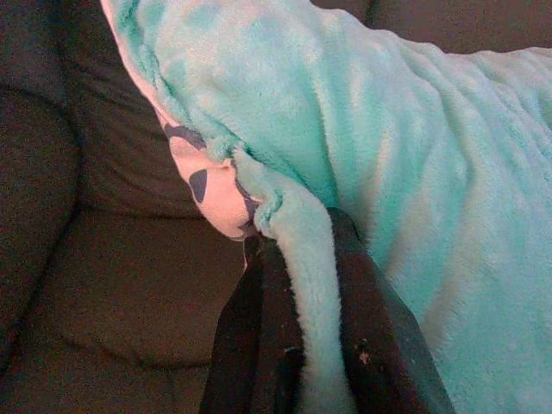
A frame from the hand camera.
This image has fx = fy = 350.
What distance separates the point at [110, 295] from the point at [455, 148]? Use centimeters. Somewhere around 47 centimeters.
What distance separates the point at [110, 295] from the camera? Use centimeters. Close to 47 centimeters.
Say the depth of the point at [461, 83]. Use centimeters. 13 centimeters, roughly.
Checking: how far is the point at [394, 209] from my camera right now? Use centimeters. About 9 centimeters from the camera.
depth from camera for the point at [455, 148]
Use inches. Maybe 4 inches.
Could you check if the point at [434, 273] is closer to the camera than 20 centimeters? Yes
